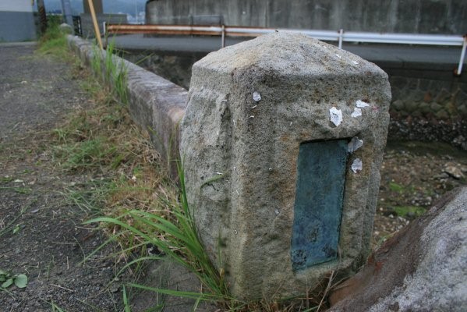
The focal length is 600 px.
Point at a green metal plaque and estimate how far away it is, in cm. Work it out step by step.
Location: (317, 202)
Endpoints: (309, 266), (327, 141)
Span in pixels = √((327 - 309)² + (266 - 141)²) = 126 px
Actual span ≈ 32.6 cm
Depth = focal length × actual span / span in pixels = 600 × 32.6 / 126 = 155.2 cm
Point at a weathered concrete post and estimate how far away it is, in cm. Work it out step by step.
Location: (284, 159)
Endpoints: (277, 295), (288, 33)
Span in pixels = √((288 - 277)² + (295 - 33)²) = 262 px
Actual span ≈ 66.6 cm
Depth = focal length × actual span / span in pixels = 600 × 66.6 / 262 = 152.5 cm
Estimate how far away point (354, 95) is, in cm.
150.5
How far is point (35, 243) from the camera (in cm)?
185.9
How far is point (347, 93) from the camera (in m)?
1.495
